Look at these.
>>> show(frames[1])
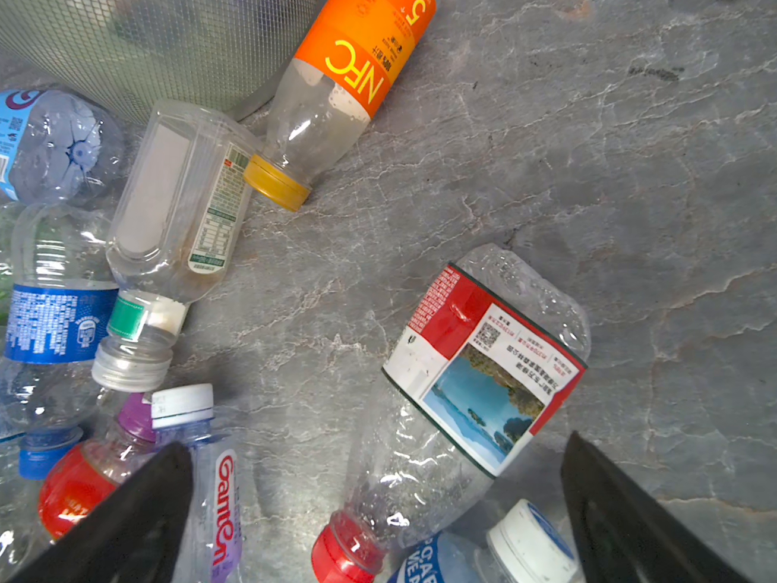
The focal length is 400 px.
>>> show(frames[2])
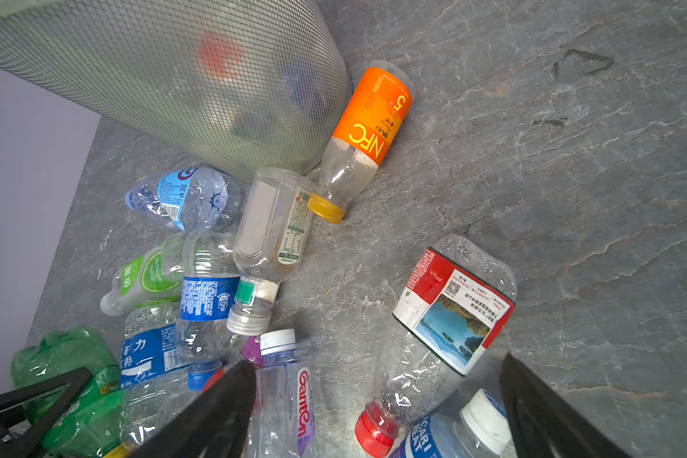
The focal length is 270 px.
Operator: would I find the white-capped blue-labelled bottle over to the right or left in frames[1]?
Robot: right
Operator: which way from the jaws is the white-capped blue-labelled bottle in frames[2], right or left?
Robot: right
